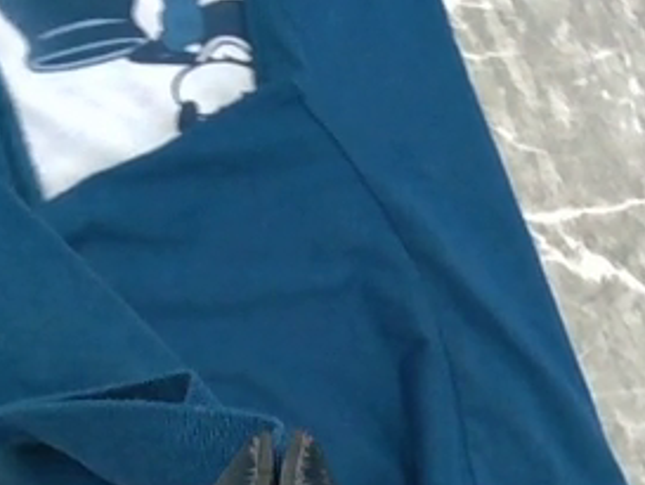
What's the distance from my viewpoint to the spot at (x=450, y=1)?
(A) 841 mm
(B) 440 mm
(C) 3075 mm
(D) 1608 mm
B
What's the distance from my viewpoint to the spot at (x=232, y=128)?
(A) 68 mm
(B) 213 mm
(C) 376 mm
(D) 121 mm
C
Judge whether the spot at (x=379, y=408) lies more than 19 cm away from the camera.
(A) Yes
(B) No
A
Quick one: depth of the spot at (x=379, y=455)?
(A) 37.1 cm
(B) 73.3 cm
A
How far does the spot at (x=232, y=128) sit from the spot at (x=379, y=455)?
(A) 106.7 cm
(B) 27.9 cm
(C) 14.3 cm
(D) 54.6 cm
C
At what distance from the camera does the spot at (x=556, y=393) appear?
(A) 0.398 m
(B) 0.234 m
A
